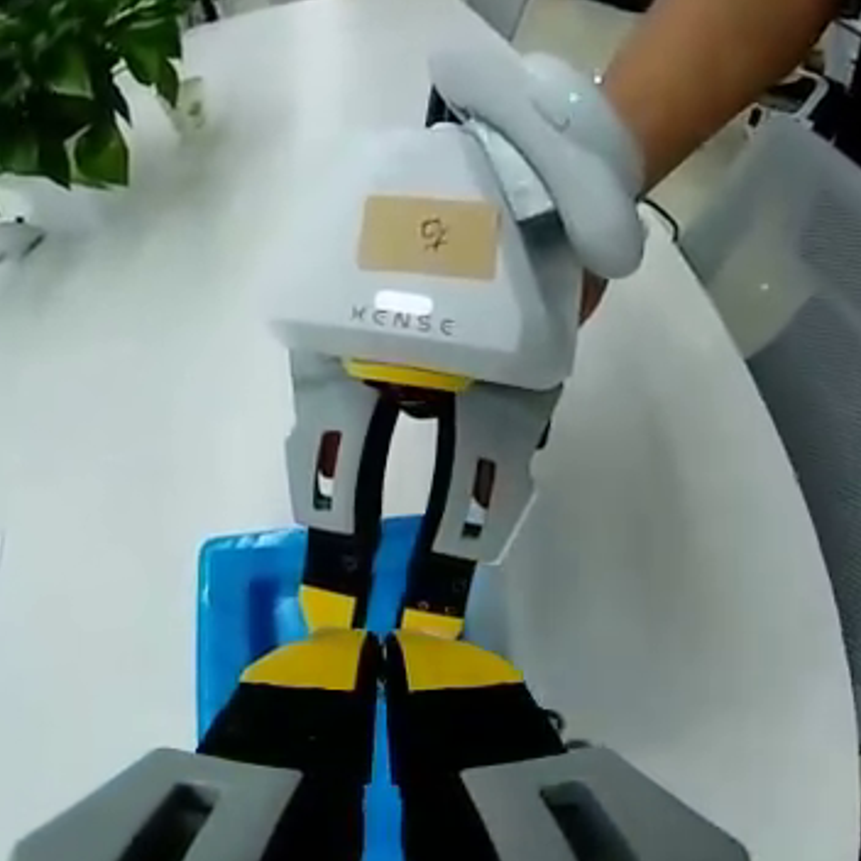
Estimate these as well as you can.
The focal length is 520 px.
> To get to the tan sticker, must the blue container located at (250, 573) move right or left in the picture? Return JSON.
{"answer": "right"}
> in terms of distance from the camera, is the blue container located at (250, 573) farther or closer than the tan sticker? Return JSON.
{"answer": "farther"}
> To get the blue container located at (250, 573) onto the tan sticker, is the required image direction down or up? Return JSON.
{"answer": "up"}
